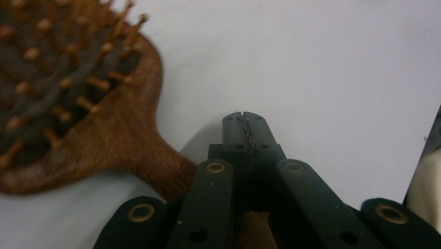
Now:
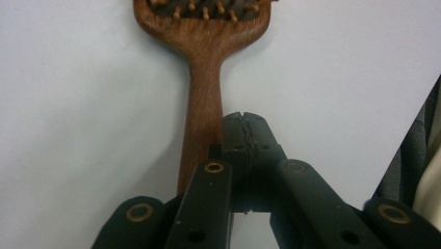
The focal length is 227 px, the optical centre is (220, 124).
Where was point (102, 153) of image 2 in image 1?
out of view
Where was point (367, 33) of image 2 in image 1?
[310, 134]
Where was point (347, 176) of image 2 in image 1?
out of view
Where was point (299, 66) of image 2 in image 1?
hidden
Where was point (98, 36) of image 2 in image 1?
out of view
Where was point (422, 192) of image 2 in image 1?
out of view
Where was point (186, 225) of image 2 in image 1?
on the gripper
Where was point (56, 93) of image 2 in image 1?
out of view
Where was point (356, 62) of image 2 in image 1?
hidden
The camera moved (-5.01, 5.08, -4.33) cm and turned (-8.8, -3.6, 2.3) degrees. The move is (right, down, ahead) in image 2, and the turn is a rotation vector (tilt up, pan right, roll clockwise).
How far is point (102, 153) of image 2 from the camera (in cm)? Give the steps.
Match in image 1: out of view, so can't triangulate
Depth by eye ~ 12.9 cm
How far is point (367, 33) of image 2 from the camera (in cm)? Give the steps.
Match in image 1: (310, 134)
Lens distortion: small
With the camera's turn undone = (310, 134) rotated by (8.8, 3.6, -2.3) degrees = (327, 95)
Disparity in y = 95 - 33 = 62 px
Pixels from centre = 95 - 124 = -29 px
Depth = (focal length * move down - pixels from centre * move ahead) / disparity = (227 * 5.08 - (-29) * (-4.33)) / 62 = (1153.16 - 125.57) / 62 = 1027.59 / 62 = 16.6 cm
